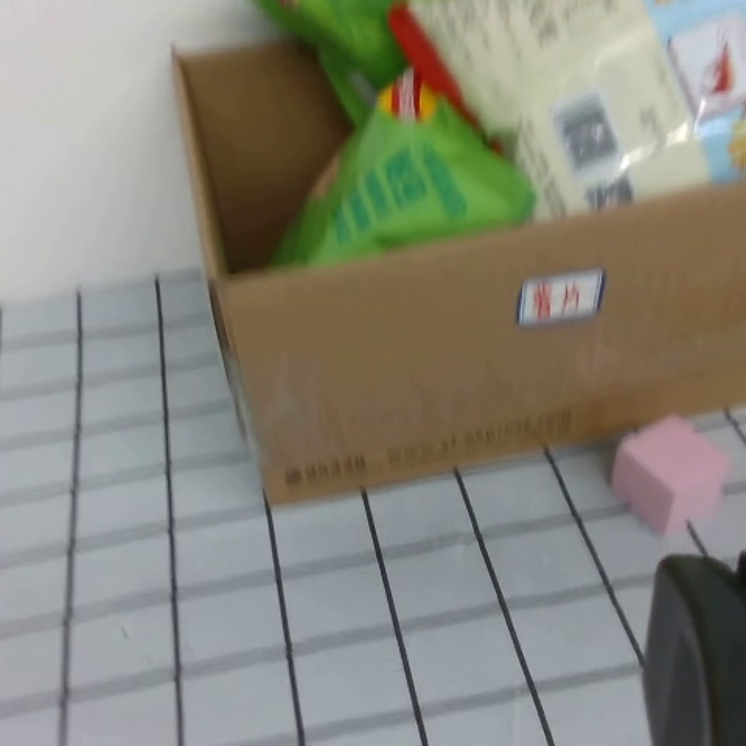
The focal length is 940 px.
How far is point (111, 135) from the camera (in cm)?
53.2
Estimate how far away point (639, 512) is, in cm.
44.3
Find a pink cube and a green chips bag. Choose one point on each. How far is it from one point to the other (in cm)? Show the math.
Pink cube: pixel (669, 473), depth ~ 42.1 cm
Green chips bag: pixel (417, 177), depth ~ 39.3 cm
Gap across the image ~ 17.0 cm
Depth gap = 42.1 - 39.3 = 2.8 cm
Straight-line distance = sqrt(gap across the image**2 + depth gap**2) = sqrt(17.0**2 + 2.8**2) = 17.2 cm
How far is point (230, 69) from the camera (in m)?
0.50
